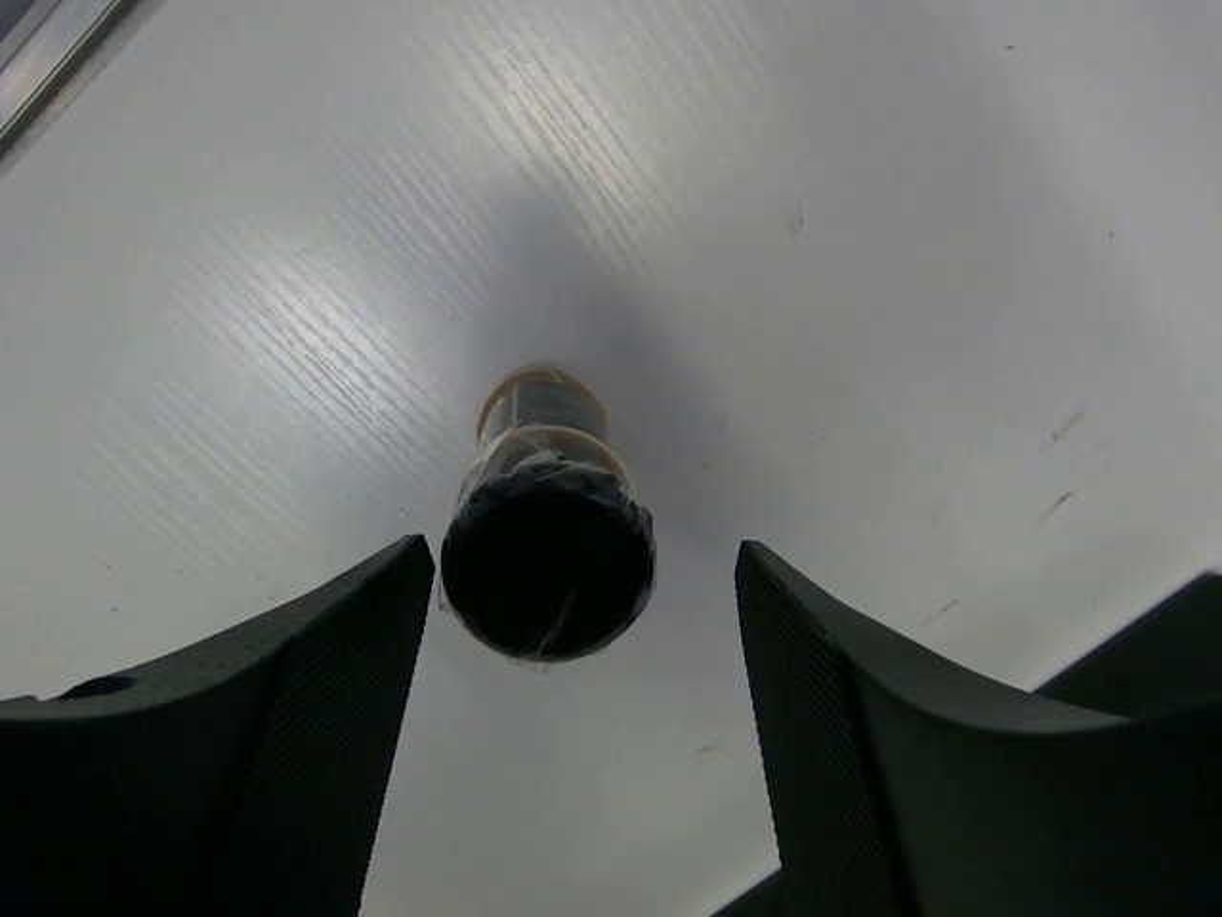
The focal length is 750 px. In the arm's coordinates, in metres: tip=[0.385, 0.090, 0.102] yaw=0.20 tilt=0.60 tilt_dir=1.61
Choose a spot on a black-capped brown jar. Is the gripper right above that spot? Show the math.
Black-capped brown jar: at (548, 554)
Going straight down, the gripper lands at: (578, 552)
Error right in the image ~ -0.006 m
Error up in the image ~ 0.004 m
Image right, in the arm's axes = (cos(yaw), sin(yaw)) = (cos(0.20), sin(0.20)) = (0.980, 0.199)
Image up, in the arm's axes = (-sin(yaw), cos(yaw)) = (-0.199, 0.980)
Move = error right * image right + error up * image up = -0.006 * (0.980, 0.199) + 0.004 * (-0.199, 0.980) = (-0.007, 0.003) m
Target = tip + move = (0.385, 0.090) + (-0.007, 0.003) = (0.378, 0.093) m
Length of the move = sqrt((-0.007)**2 + 0.003**2) = 0.008 m
Lined up (within 0.02 m)? 0.008 < 0.02, so yes
